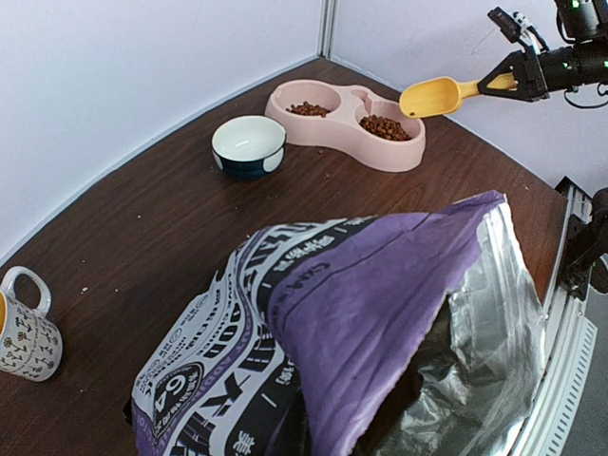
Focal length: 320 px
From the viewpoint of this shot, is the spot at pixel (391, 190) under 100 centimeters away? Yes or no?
Yes.
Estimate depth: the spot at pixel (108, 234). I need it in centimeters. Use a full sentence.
The spot at pixel (108, 234) sits 42.0 centimeters from the camera.
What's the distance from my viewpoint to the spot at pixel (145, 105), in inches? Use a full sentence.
The z-distance from the camera to the spot at pixel (145, 105) is 19.5 inches.
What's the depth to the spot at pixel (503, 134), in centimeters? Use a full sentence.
From the lens, the spot at pixel (503, 134) is about 62.5 centimeters away.
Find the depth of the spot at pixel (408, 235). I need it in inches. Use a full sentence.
The depth of the spot at pixel (408, 235) is 5.1 inches.
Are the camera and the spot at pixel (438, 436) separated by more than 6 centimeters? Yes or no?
Yes.
